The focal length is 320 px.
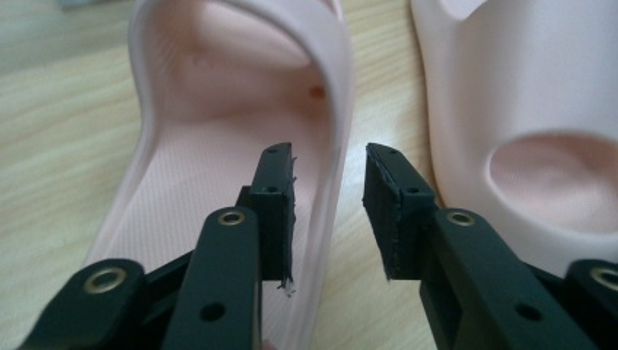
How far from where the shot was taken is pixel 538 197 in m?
0.171

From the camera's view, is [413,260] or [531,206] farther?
[531,206]

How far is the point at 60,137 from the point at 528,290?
198 mm

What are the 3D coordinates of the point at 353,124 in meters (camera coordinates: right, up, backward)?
(0.027, 0.031, -0.194)

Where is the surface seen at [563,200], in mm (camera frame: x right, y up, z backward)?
(138, -14, -170)

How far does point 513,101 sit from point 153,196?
0.176 meters

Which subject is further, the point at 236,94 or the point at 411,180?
the point at 236,94

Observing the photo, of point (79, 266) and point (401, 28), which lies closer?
point (79, 266)

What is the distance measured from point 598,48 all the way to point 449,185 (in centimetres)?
8.9

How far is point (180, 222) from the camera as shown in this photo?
5.87 inches

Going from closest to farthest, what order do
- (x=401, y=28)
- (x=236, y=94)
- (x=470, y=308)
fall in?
1. (x=470, y=308)
2. (x=236, y=94)
3. (x=401, y=28)

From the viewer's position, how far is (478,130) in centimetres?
15.3

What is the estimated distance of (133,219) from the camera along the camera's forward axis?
14.6cm

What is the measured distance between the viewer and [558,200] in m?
0.171

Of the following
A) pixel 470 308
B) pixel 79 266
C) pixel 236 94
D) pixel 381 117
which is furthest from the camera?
pixel 381 117

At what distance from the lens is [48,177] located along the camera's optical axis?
14.9cm

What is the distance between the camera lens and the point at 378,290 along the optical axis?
15.0 cm

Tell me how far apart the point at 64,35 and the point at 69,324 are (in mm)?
208

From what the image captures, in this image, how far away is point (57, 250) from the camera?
135 mm

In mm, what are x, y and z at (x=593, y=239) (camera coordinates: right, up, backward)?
(118, -27, -130)

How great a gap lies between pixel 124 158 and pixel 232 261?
12.9cm

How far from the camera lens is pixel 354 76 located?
20.9 cm

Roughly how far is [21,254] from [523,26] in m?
0.248
